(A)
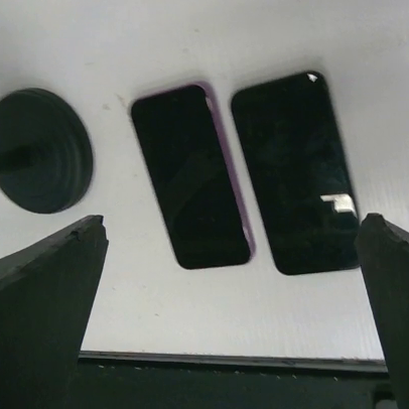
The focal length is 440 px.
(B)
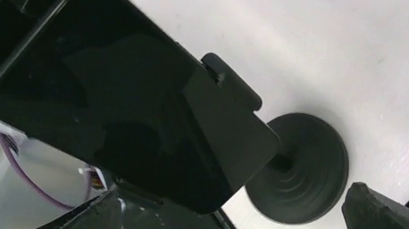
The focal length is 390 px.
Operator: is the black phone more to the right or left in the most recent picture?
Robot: left
